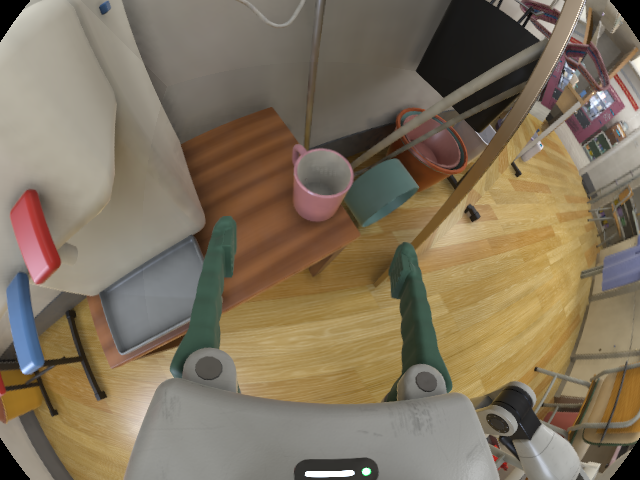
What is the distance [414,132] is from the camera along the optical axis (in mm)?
850

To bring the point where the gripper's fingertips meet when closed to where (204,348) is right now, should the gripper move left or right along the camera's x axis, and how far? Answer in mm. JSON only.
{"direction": "left", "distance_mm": 37}

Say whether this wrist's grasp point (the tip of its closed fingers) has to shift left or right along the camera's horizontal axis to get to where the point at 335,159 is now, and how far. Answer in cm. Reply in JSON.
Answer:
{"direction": "right", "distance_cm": 2.5}

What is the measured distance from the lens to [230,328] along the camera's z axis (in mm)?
666

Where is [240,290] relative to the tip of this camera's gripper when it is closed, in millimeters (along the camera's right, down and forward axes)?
(-115, 69, 139)

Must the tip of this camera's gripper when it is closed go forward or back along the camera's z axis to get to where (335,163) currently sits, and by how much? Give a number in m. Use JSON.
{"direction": "forward", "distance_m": 0.142}

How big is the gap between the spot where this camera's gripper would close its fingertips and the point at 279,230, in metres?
0.186

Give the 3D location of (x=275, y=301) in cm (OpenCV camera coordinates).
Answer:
(-14.6, 20.2, 71.6)

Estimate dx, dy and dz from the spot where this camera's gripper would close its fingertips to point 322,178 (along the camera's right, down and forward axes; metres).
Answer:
(0.007, -0.107, 0.189)

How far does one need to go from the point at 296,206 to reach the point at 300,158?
0.080 metres

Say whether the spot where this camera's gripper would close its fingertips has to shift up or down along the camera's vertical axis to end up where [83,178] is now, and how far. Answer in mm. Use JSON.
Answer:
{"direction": "up", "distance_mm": 30}

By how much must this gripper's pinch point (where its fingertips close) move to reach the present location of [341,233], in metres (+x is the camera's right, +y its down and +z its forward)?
(0.037, -0.016, 0.188)

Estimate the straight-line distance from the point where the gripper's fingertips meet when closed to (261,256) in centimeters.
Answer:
18.1

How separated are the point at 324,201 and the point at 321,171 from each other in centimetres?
8.5

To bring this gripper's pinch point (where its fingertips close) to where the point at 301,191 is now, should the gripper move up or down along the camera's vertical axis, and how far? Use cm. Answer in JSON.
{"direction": "up", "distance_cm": 6.8}

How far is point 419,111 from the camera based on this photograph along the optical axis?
2.565 ft

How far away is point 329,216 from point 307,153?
0.105 meters

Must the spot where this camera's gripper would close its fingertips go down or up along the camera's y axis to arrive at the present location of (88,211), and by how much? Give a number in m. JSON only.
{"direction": "up", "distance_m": 0.018}

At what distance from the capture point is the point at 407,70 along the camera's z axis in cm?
54.9

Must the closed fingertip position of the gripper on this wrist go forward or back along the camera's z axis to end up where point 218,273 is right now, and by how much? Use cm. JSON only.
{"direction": "back", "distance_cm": 6.5}
